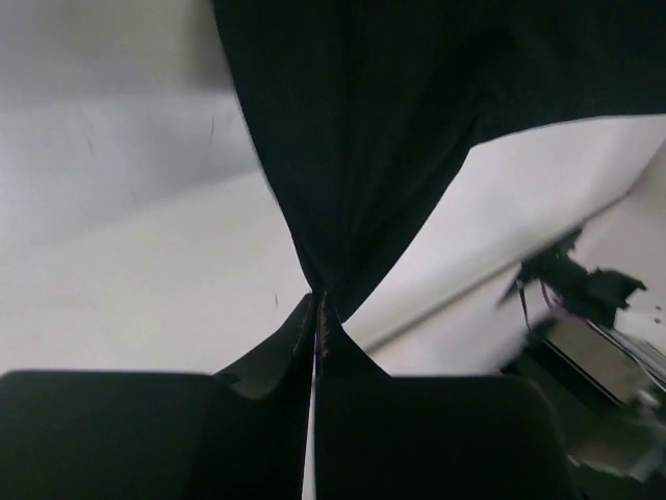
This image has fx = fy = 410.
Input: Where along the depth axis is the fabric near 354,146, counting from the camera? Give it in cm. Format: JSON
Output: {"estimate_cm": 23.6}
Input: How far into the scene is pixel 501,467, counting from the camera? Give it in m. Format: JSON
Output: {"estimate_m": 0.029}
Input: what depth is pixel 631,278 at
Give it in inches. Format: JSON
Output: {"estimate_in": 24.7}
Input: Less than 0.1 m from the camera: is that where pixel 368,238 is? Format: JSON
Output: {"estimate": false}
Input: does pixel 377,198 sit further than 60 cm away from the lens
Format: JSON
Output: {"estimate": false}
